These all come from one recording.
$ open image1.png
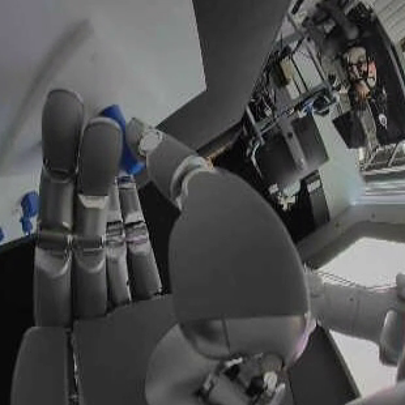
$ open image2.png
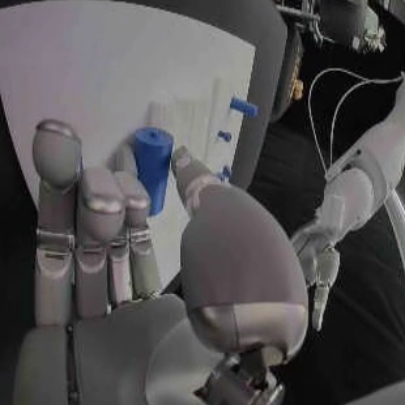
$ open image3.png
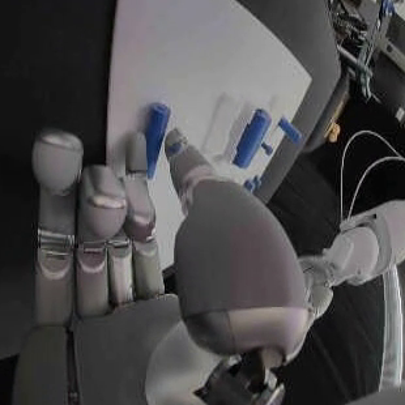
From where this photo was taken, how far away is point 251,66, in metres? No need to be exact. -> Roughly 0.15m from the viewpoint.
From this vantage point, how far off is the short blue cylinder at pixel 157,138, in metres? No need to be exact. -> 0.12m or so.
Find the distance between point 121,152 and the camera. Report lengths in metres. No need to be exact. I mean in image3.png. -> Roughly 0.11m.
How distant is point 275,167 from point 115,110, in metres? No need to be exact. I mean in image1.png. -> 1.19m
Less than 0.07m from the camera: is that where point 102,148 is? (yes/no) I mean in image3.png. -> No.
